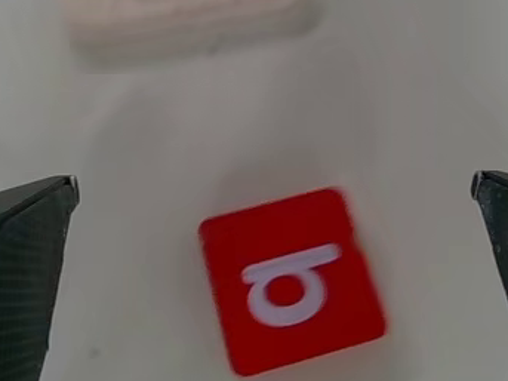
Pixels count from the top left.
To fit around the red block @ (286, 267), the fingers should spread 3.2 centimetres.
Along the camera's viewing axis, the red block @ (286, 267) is 12.1 centimetres out.
